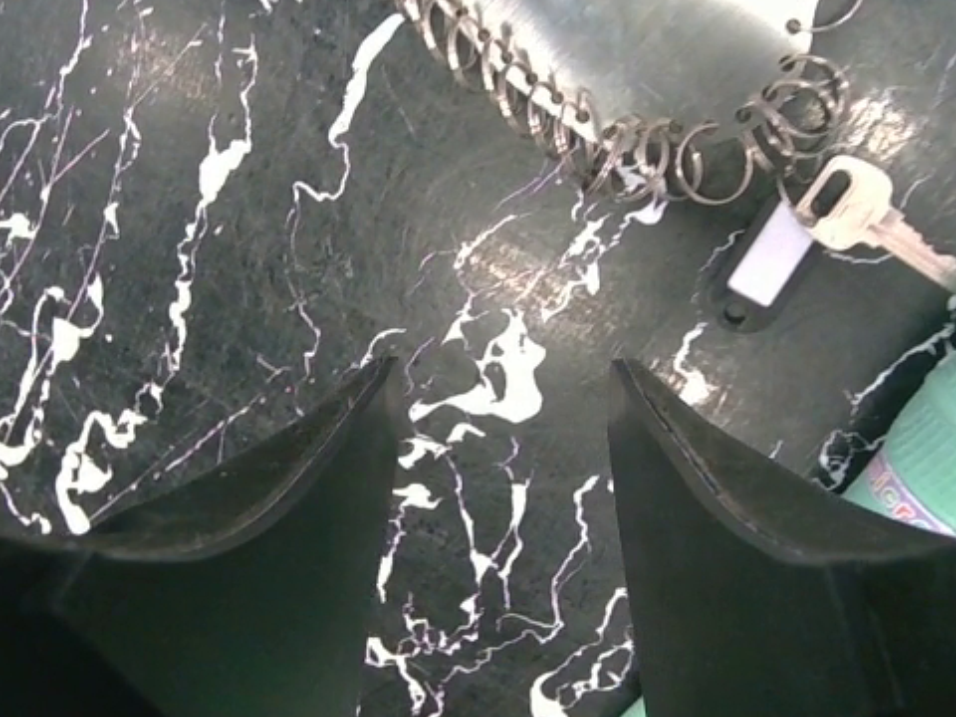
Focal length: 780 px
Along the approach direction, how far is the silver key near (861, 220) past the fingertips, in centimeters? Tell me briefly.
7.1 cm or so.

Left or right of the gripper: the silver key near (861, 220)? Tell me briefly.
Confirmed: right.

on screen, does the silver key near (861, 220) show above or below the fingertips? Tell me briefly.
In the photo, the silver key near (861, 220) is above the fingertips.

